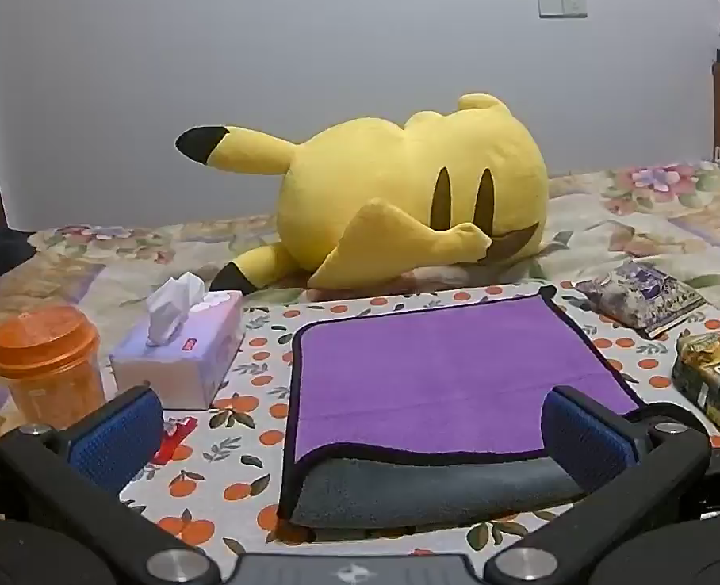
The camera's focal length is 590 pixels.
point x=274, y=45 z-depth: 1661 millimeters
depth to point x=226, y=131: 763 millimeters
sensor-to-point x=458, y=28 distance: 1660 millimeters
